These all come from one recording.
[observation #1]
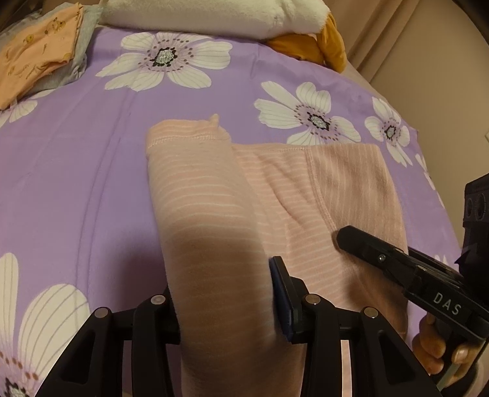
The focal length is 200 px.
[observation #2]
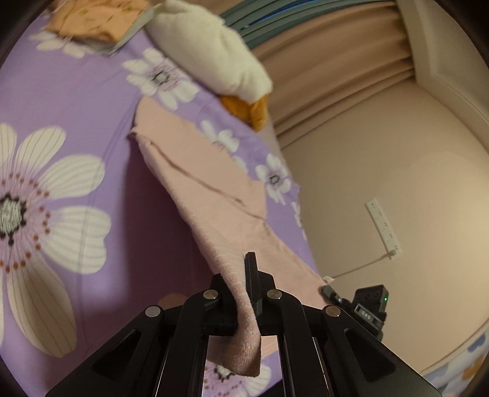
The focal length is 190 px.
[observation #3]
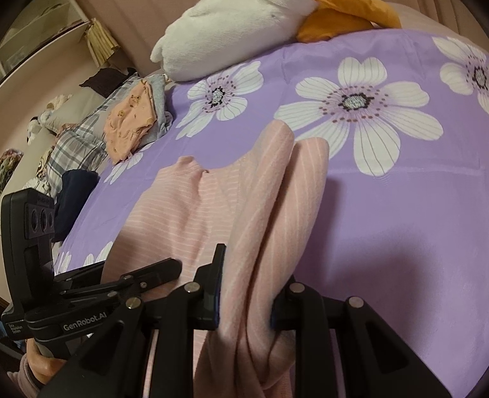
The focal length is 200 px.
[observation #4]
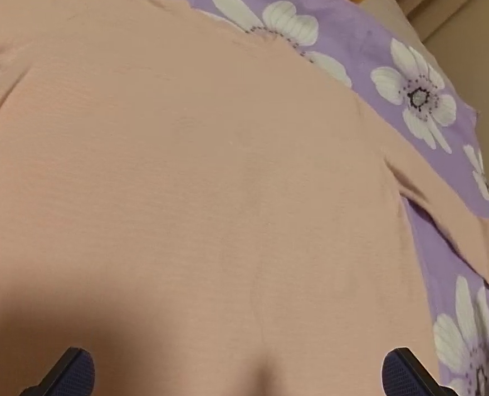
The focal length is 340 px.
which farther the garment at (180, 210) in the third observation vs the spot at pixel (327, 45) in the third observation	The spot at pixel (327, 45) in the third observation.
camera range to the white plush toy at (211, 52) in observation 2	0.380 m.
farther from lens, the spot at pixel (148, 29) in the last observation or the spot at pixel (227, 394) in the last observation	The spot at pixel (148, 29) in the last observation.
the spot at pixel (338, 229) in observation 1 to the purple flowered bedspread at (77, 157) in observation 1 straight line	0.231 m.
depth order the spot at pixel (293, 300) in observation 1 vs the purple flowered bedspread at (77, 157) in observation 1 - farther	The purple flowered bedspread at (77, 157) in observation 1.
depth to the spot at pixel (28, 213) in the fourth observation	0.143 m.
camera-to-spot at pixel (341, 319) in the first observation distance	0.064 m.
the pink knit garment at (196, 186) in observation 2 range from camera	0.331 m.
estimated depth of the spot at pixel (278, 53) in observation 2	0.940 m.
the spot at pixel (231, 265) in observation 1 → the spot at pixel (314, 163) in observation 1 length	0.111 m.
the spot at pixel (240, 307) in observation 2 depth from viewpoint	0.074 m.
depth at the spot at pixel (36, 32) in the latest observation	0.213 m.
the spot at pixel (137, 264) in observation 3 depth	0.146 m.
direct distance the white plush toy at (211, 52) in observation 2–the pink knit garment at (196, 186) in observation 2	0.396 m.
